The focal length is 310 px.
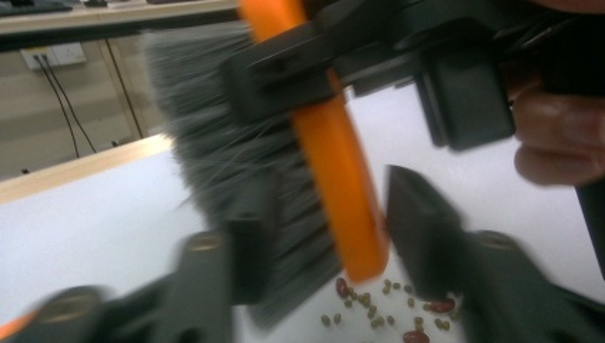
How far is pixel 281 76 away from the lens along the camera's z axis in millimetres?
81

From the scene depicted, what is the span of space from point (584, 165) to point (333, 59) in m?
0.07

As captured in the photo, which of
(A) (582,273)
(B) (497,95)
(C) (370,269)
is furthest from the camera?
(A) (582,273)

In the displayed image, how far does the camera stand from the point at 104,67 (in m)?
1.19

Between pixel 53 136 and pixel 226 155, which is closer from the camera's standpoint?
pixel 226 155

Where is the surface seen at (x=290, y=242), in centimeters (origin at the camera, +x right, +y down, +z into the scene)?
(-0.5, 2.7, 12.0)

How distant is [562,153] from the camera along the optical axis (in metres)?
0.08

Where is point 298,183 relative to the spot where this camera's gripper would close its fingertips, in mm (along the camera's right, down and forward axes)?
(-11, -3, -5)

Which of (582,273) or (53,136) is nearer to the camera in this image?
(582,273)

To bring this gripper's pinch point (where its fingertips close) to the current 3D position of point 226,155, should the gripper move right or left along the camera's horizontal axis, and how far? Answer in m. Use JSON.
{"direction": "left", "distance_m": 0.036}

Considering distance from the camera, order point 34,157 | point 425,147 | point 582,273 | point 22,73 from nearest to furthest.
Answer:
point 582,273
point 425,147
point 22,73
point 34,157

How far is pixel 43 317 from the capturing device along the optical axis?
63 mm

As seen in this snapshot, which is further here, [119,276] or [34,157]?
[34,157]

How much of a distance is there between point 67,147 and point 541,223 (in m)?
1.45

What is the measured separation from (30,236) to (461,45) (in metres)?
0.35

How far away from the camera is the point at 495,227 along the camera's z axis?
257 millimetres

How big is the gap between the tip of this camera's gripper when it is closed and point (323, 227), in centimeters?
1.5

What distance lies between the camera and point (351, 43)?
0.235ft

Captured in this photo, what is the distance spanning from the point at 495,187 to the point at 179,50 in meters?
0.31

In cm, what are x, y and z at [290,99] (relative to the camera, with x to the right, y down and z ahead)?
(-0.3, -2.0, 8.4)

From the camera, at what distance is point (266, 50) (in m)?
0.08

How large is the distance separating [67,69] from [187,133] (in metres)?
1.34

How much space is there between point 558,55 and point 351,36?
0.171ft

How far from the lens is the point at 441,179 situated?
31.6 cm

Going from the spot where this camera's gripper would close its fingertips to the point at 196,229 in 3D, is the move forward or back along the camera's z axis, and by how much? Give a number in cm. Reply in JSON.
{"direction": "forward", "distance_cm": 15.3}

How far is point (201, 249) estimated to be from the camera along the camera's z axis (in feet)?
0.26

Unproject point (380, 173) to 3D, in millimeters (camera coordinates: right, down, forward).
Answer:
(82, 2, 329)
